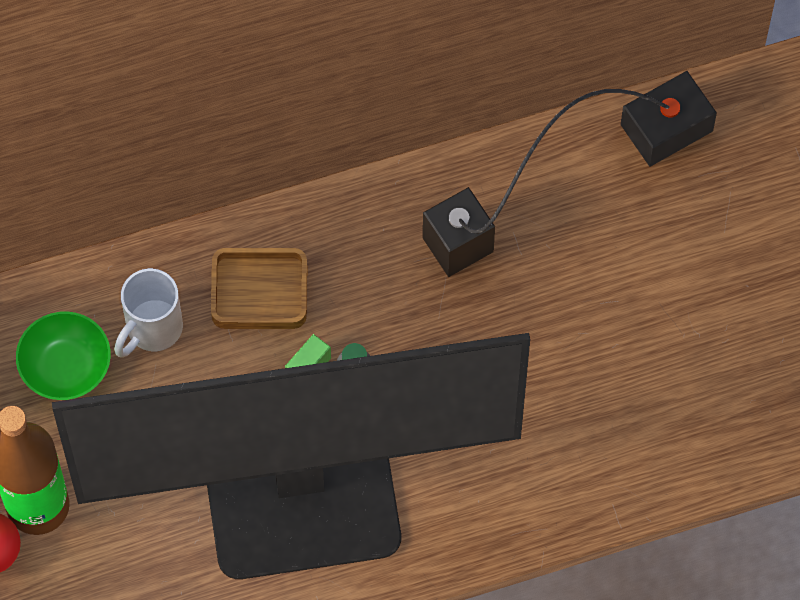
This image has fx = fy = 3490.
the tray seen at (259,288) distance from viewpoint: 4.3m
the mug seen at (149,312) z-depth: 4.2m
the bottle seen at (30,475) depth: 4.0m
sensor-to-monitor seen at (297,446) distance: 4.0m
